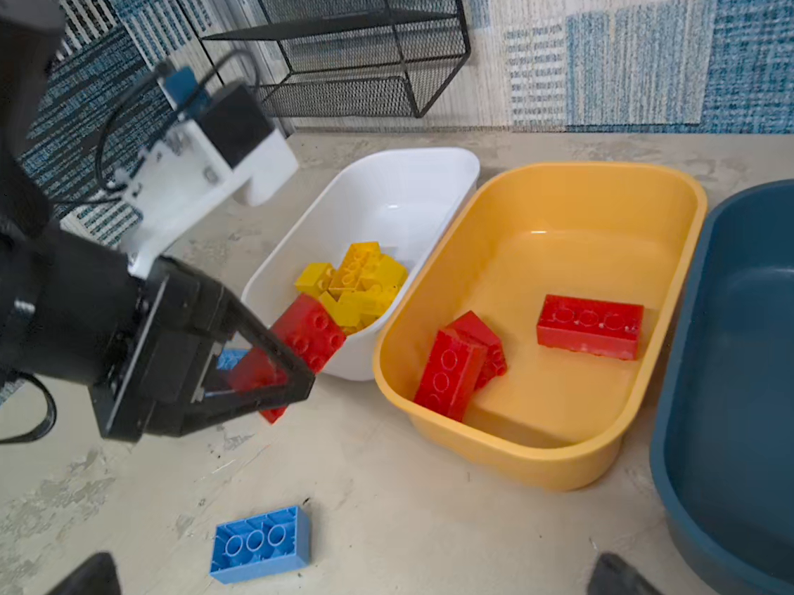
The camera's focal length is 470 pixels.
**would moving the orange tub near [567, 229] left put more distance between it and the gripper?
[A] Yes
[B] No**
[B]

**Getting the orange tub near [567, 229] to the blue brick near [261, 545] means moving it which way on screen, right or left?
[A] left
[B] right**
[A]

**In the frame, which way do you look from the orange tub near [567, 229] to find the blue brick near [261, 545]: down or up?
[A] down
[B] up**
[A]

